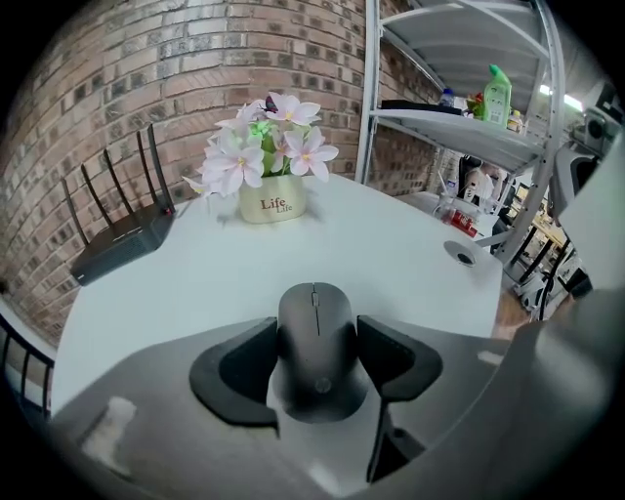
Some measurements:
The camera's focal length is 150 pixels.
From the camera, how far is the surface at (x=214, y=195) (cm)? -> about 37.0 cm
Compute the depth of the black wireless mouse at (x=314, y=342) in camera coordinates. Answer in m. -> about 0.099 m
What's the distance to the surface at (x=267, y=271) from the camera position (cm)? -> about 16.5 cm
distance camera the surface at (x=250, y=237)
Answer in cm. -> about 21.6 cm
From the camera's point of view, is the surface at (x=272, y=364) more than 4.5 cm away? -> yes
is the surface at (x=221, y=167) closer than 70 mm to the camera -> no
